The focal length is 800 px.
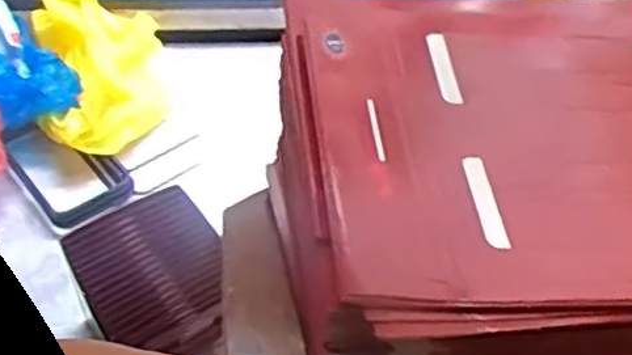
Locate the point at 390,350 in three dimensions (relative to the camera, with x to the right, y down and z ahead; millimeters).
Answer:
(33, 77, 360)

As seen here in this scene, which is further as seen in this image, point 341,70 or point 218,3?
point 218,3

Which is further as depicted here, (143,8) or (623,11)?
(143,8)

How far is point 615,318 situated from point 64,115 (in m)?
1.260

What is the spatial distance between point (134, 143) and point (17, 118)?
223mm

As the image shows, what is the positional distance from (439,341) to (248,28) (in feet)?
4.652

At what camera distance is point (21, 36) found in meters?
1.586

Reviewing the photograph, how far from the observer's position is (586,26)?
1.632 ft

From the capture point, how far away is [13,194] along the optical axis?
1.383 meters

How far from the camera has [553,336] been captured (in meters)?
0.353

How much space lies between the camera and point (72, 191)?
148.7 centimetres

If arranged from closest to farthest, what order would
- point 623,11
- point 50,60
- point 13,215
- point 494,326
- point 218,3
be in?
point 494,326 → point 623,11 → point 13,215 → point 50,60 → point 218,3

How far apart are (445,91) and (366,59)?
0.047m

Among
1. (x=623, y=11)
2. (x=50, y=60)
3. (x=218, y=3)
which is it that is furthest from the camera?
(x=218, y=3)

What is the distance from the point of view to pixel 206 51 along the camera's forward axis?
1.690 meters

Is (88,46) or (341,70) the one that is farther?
(88,46)

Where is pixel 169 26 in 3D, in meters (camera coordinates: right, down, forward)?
(-0.314, -0.324, 1.696)

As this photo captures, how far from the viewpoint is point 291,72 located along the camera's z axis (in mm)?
468

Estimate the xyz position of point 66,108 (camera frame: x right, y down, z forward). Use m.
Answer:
(-0.474, -0.132, 1.492)

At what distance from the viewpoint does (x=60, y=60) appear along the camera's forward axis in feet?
4.976

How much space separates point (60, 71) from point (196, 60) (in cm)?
29.4

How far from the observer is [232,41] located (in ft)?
5.564

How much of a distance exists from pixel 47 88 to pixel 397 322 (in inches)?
50.80
